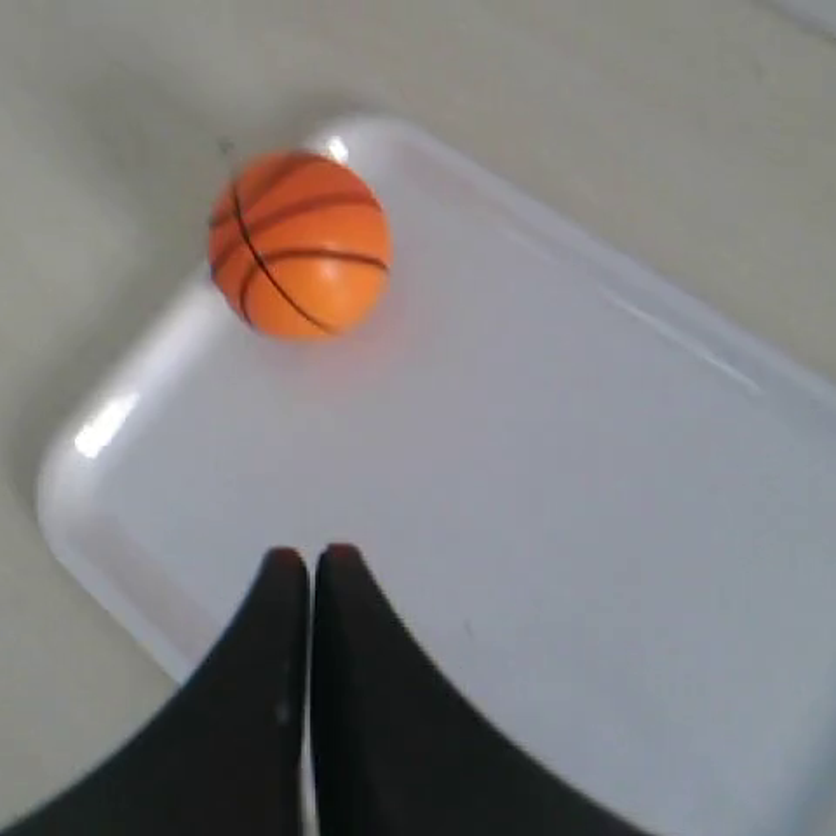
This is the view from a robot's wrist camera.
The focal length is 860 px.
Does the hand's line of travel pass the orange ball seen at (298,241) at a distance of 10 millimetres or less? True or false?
False.
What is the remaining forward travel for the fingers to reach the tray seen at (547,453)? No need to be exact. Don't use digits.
One hundred fifty-one millimetres.
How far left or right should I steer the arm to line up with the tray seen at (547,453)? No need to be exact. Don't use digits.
Right by seventy-seven millimetres.
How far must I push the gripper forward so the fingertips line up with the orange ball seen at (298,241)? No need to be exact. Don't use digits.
One hundred forty-nine millimetres.
